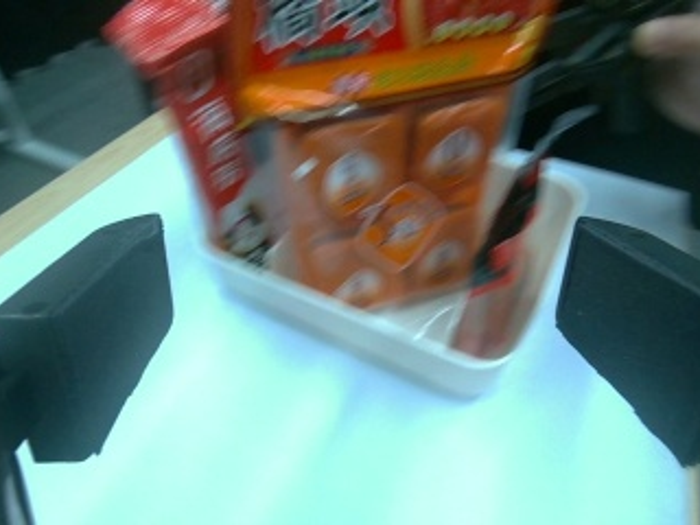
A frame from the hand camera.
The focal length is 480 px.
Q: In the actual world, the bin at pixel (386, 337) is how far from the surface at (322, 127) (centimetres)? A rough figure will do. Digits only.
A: 13
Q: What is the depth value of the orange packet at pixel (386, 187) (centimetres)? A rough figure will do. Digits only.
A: 28
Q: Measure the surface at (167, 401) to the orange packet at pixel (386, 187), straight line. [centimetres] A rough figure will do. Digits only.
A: 19
